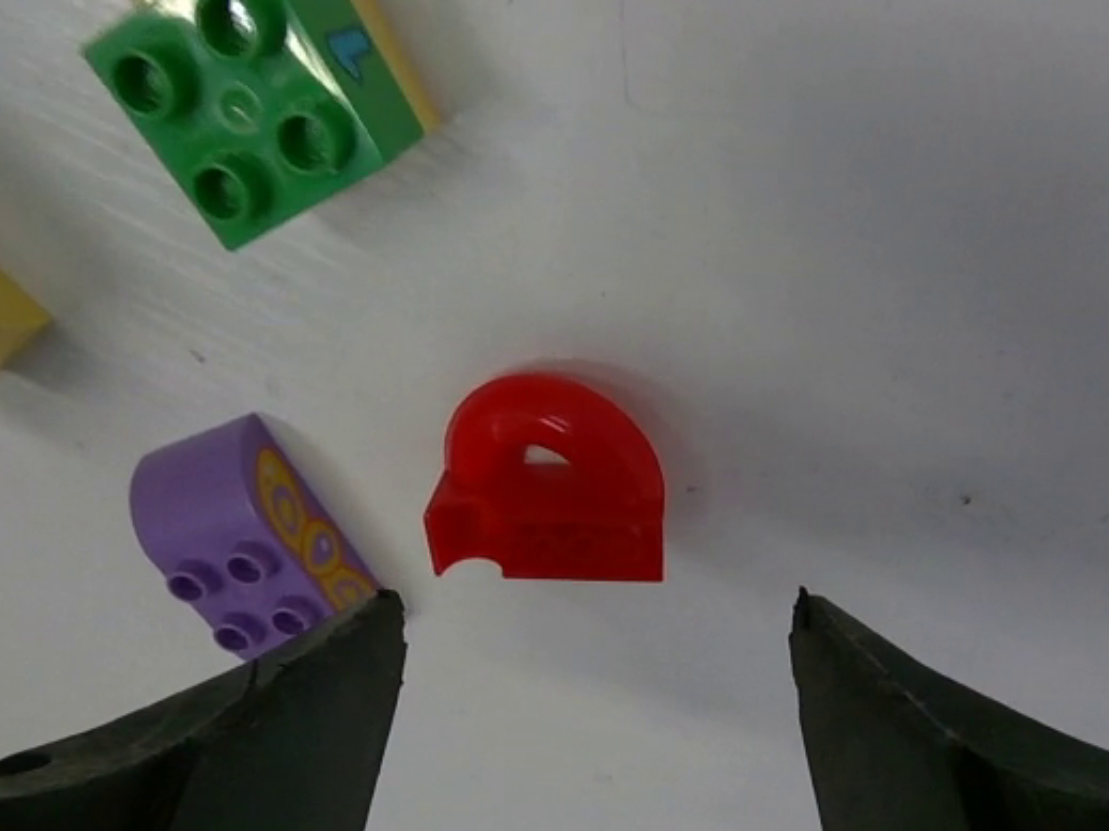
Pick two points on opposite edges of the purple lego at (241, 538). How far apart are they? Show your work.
True size ~ 3.7 cm
Opposite edges: (169, 590), (309, 489)
Size in the image = sqrt((309 - 169)**2 + (590 - 489)**2) = 173 px
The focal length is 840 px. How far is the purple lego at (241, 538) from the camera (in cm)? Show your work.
Depth = focal length * true size / size in the image = 840 * 3.7 / 173 = 18.0 cm
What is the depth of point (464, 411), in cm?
16.8
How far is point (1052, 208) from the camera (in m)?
0.142
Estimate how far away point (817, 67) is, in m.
0.132
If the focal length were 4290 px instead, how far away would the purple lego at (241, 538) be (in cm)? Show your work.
Depth = focal length * true size / size in the image = 4290 * 3.7 / 173 = 91.8 cm
